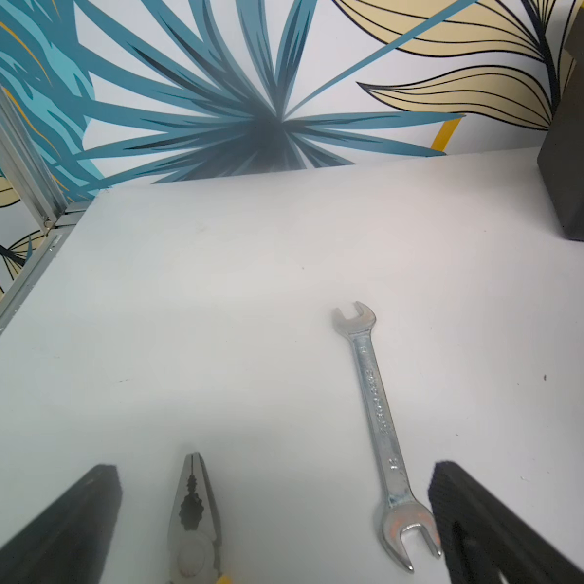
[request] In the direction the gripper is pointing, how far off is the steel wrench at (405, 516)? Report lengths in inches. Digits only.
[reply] 1.3
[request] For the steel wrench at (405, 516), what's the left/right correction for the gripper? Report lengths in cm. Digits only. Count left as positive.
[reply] -6.4
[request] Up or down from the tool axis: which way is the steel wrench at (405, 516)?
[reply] down
